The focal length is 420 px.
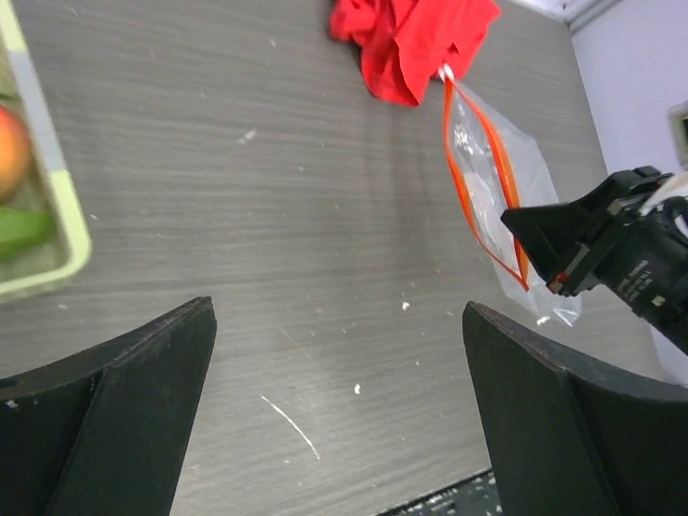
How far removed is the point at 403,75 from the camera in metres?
0.51

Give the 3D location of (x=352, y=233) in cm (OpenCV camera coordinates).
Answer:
(0.8, -2.8, 45.0)

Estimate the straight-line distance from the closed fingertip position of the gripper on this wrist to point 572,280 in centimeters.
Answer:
23.7

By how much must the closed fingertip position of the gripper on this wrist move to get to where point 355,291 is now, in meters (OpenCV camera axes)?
(0.013, 0.016, 0.285)

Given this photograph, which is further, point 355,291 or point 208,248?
point 355,291

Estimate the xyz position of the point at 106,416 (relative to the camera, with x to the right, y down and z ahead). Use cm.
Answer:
(-4.6, 3.0, 8.1)

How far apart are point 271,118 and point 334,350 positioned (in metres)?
0.24

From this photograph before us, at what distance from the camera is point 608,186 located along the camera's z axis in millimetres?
281

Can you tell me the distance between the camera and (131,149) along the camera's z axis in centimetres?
35.7

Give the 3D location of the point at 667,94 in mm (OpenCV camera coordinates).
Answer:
(563, -290, 726)

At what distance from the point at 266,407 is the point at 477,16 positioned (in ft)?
1.70

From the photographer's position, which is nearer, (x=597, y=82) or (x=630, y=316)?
(x=630, y=316)

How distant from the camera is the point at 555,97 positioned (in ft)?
2.39

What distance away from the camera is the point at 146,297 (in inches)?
13.27

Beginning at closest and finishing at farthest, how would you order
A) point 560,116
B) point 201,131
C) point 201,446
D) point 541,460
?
point 541,460 → point 201,446 → point 201,131 → point 560,116

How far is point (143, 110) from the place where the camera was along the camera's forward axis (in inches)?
14.56

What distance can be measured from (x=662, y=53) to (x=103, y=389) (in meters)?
0.97

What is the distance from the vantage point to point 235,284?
375mm

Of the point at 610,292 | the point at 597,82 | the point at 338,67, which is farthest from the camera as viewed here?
the point at 597,82

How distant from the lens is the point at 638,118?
2.507ft

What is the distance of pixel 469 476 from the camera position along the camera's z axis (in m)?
0.45

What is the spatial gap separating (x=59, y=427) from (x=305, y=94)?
447 millimetres

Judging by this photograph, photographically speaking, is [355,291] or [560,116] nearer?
[355,291]

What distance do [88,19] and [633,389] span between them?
46.4 cm

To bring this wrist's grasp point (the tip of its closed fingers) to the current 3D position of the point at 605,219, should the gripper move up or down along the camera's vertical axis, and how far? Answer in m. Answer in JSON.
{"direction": "up", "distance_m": 0.044}

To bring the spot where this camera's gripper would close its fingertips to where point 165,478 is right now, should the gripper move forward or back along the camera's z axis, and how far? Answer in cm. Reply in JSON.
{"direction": "back", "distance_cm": 4.2}

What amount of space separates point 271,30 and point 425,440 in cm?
47.0
